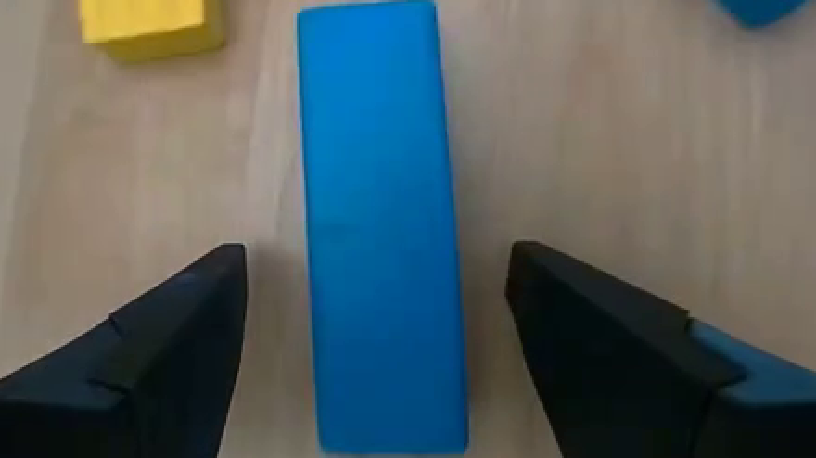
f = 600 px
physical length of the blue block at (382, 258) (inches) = 3
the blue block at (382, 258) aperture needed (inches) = 1
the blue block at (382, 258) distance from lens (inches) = 4
